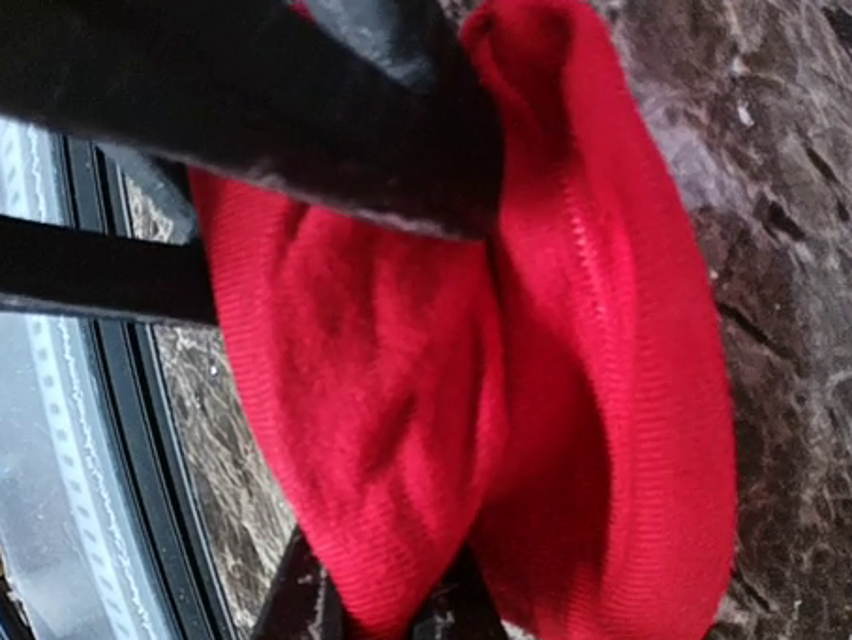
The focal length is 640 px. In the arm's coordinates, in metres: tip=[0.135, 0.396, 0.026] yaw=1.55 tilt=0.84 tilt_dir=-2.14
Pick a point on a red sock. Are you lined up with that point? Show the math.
Red sock: pixel (515, 395)
Spot straight below the gripper: (455, 489)
Error right in the image ≈ 0.017 m
Error up in the image ≈ 0.022 m
Image right, in the arm's axes = (cos(yaw), sin(yaw)) = (cos(1.55), sin(1.55)) = (0.021, 1.000)
Image up, in the arm's axes = (-sin(yaw), cos(yaw)) = (-1.000, 0.021)
Move = error right × image right + error up × image up = 0.017 × (0.021, 1.000) + 0.022 × (-1.000, 0.021) = (-0.022, 0.017) m
Goal = tip + move = (0.135, 0.396) + (-0.022, 0.017) = (0.113, 0.413) m
Distance to move = √((-0.022)² + 0.017²) = 0.028 m
Lined up (within 0.02 m)? 0.028 ≥ 0.02, so no
